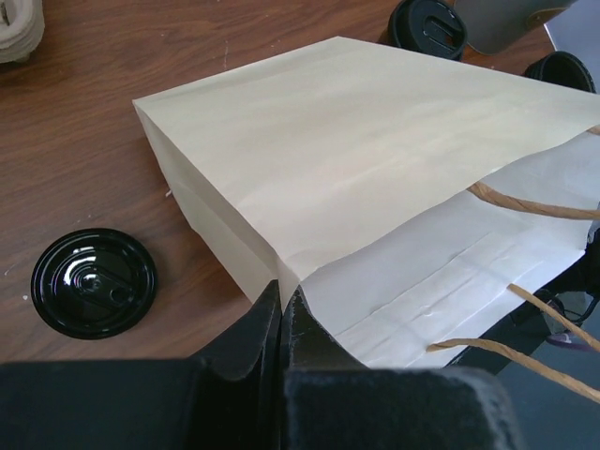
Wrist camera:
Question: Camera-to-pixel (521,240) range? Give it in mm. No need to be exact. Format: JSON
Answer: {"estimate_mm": 251}

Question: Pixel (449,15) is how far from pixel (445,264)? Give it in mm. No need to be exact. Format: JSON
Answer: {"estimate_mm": 280}

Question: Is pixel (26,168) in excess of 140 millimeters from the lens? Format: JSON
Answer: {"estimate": true}

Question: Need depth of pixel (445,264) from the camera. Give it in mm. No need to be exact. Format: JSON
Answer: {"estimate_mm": 250}

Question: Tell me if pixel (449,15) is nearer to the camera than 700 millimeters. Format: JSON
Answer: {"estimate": true}

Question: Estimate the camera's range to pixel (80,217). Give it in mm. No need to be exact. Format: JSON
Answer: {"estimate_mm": 334}

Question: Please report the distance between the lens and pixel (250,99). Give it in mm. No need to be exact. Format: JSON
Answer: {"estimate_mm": 237}

